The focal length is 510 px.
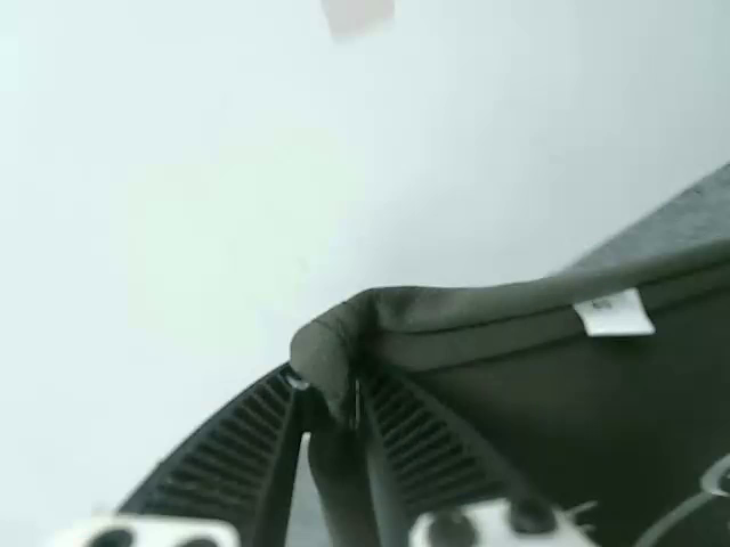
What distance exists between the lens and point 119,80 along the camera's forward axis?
40.8 centimetres

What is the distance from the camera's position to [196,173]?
45.2cm

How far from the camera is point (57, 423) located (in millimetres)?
486

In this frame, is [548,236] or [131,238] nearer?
[131,238]

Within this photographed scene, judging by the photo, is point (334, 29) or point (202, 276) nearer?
point (334, 29)

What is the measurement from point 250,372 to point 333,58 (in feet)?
1.027

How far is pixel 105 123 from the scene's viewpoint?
41.6 centimetres

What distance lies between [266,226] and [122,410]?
0.228 meters

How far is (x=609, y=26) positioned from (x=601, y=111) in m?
0.079

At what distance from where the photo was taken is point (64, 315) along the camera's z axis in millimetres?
459

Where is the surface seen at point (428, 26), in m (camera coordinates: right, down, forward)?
(0.057, -0.218, 0.454)

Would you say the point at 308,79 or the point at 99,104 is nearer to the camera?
the point at 99,104

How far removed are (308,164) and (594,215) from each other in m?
0.334

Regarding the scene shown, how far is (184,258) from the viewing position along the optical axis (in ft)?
1.559

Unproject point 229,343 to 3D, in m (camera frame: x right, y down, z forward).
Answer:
(-0.133, 0.069, 0.514)

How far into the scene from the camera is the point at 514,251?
57.2 cm

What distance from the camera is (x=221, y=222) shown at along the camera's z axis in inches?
18.67

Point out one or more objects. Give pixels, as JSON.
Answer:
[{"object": "white label", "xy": [615, 313]}]
